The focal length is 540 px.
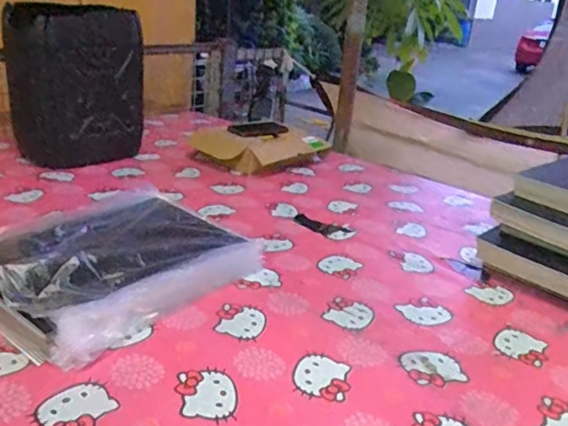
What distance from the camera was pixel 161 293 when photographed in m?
0.76

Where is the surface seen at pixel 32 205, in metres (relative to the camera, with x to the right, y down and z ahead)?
(-0.517, -0.015, 1.111)

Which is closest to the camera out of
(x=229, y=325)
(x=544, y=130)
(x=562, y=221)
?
(x=229, y=325)

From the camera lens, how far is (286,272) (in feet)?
3.05

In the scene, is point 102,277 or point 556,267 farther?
point 556,267

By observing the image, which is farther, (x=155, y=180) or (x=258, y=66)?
(x=258, y=66)

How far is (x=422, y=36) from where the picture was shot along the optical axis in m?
2.57

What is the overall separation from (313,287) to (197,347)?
0.818 feet

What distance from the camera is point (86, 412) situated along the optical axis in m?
0.59

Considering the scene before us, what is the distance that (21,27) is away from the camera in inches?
45.17

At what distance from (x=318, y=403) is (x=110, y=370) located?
0.25 m

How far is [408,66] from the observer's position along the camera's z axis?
250.2 centimetres

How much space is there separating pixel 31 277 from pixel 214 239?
29.0 centimetres

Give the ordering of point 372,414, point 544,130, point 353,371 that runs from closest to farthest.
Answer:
point 372,414, point 353,371, point 544,130

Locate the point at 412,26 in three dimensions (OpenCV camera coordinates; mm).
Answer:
(598, -868, 2505)

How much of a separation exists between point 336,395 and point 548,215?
0.55 metres

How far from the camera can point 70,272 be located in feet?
2.41

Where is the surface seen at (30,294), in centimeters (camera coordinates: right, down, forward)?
(-33.0, 10.6, 70.3)

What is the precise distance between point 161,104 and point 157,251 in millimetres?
1146

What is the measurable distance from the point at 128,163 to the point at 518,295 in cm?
95.7

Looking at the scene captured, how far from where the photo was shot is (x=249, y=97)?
233.4 cm

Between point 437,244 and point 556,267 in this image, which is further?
point 437,244

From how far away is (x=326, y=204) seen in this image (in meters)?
1.25
